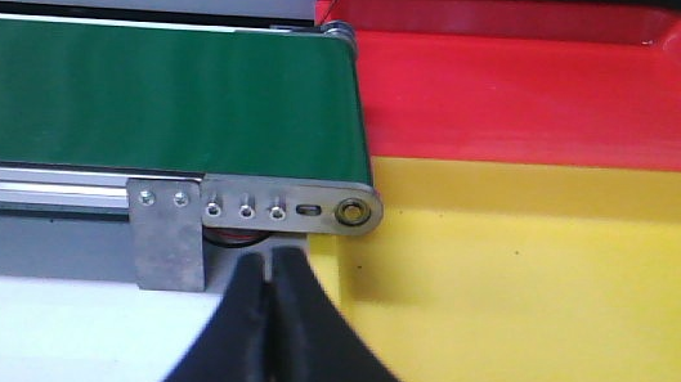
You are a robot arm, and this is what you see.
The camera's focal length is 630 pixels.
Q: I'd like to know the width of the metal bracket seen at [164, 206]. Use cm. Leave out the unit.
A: 3
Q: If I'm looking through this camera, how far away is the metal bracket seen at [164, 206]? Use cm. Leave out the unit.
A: 29
